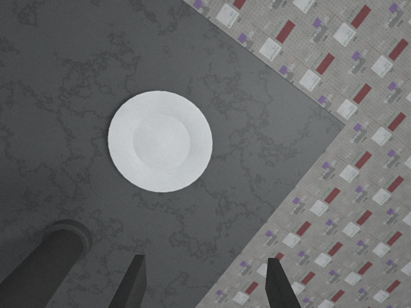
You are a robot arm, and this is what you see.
Operator: Hey, which is nearer the camera, the plate at (160, 141) or the spot at pixel (384, 28)?
Robot: plate at (160, 141)
Operator: Work out how far the plate at (160, 141) is from the spot at pixel (256, 249). Report lengths in m. Roughly is fine. Number only.
Robot: 1.3
Operator: How far off is the spot at pixel (338, 136) from whoever took this picture in m? Roughly is fine. Number only.
Robot: 1.3
Operator: From where this photo was taken, how far away is the spot at pixel (203, 260) in m? Roughly is fine. Number only.
Robot: 0.5
Operator: How far into the scene is the spot at pixel (213, 21), counting from the camera in m? Roughly is fine. Number only.
Robot: 1.2
Operator: Depth reading at the spot at pixel (401, 75) in m? Roughly is fine. Number only.
Robot: 1.3
